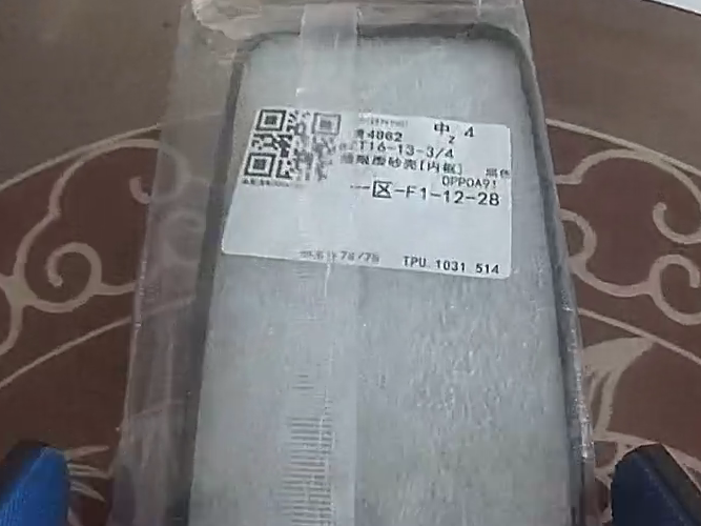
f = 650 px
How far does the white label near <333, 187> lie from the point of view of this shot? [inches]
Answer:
5.3in
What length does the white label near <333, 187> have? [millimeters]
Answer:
58mm
